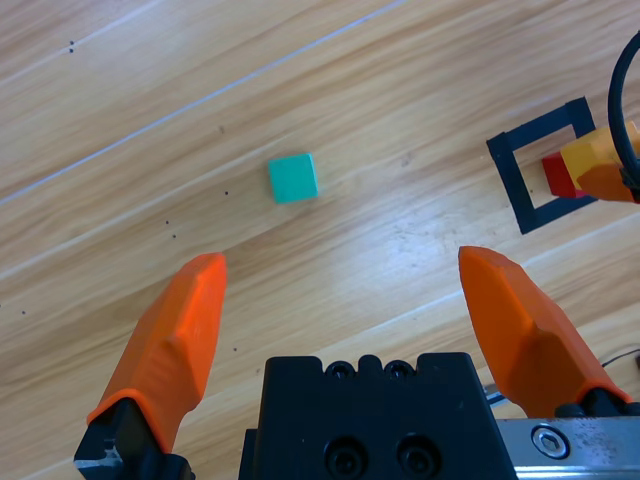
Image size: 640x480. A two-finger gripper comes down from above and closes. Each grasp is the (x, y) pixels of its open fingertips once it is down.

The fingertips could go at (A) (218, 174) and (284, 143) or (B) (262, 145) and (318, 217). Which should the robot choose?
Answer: B

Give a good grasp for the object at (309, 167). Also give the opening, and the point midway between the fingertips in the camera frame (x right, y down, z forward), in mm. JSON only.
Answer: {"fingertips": [[264, 184], [327, 173]], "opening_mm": 62, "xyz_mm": [-22, -62, 383]}

